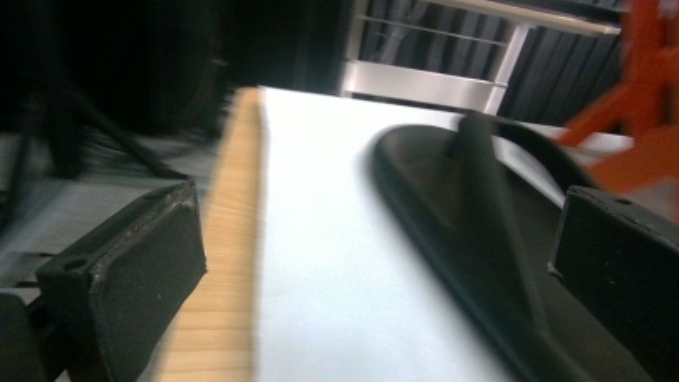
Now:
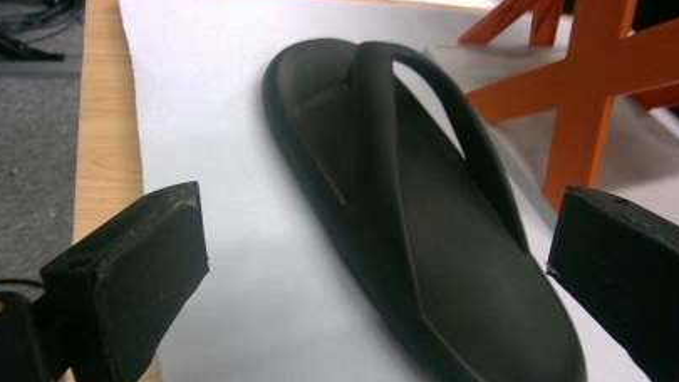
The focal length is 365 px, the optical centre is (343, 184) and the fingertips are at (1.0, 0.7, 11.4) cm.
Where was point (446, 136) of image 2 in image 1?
[549, 197]
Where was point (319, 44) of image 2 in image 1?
[421, 128]
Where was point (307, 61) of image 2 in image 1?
[411, 136]
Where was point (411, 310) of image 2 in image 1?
[521, 322]
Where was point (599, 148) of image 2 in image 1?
out of view
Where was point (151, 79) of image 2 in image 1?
[279, 142]
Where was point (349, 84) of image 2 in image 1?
[451, 157]
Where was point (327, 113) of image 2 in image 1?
[429, 174]
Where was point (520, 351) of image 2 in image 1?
out of view
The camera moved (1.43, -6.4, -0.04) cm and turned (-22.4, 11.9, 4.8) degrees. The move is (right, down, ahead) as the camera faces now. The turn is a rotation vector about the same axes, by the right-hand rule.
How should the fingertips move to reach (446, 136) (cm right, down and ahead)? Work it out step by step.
Same point in image 1: (549, 197)
Lens distortion: small
Without the rotation = (549, 197) rotated by (22.4, -11.9, -4.8) degrees = (463, 39)
Shift in y = 39 - 136 = -97 px
Pixels from centre = 39 - 184 = -145 px
Depth = (focal length * move down - pixels from centre * move ahead) / shift = (365 * (-6.4) - (-145) * (-0.04)) / (-97) = (-2336 - 5.8) / (-97) = -2341.8 / (-97) = 24.1 cm
Right of the camera = (x - centre x) * depth / focal length = (446 - 343) * 24.1 / 365 = 6.8 cm
Down from the camera = (y - centre y) * depth / focal length = (136 - 184) * 24.1 / 365 = -3.2 cm
Offset = (right, down, depth) - fingertips = (6.8, -3.2, 24.1) - (1.0, 0.7, 11.4) = (5.8, -3.9, 12.7) cm
If I closed now, would that point be between the fingertips? no
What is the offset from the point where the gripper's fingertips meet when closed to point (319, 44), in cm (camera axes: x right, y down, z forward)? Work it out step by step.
Same point in image 1: (421, 128)
Lens distortion: small
Without the rotation = (421, 128) rotated by (22.4, -11.9, -4.8) degrees = (337, -38)
Shift in y = -38 - 44 = -82 px
Pixels from centre = -38 - 184 = -222 px
Depth = (focal length * move down - pixels from centre * move ahead) / shift = (365 * (-6.4) - (-222) * (-0.04)) / (-82) = (-2336 - 8.88) / (-82) = -2344.88 / (-82) = 28.6 cm
Right of the camera = (x - centre x) * depth / focal length = (319 - 343) * 28.6 / 365 = -1.9 cm
Down from the camera = (y - centre y) * depth / focal length = (44 - 184) * 28.6 / 365 = -11.0 cm
Offset = (right, down, depth) - fingertips = (-1.9, -11.0, 28.6) - (1.0, 0.7, 11.4) = (-2.9, -11.7, 17.2) cm
If I closed now, would that point be between the fingertips? no
